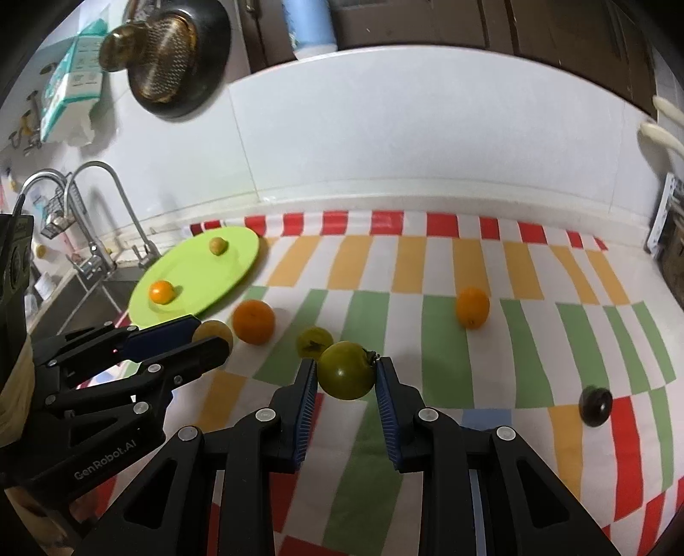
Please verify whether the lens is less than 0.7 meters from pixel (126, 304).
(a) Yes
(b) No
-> (a) Yes
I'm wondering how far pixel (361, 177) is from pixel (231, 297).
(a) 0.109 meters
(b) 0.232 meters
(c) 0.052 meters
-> (b) 0.232 meters
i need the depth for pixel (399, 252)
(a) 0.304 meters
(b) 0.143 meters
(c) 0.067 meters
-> (a) 0.304 meters
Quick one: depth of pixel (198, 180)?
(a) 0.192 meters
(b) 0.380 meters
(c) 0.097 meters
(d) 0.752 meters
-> (b) 0.380 meters
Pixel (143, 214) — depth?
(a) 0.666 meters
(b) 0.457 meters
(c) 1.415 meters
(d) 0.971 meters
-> (b) 0.457 meters
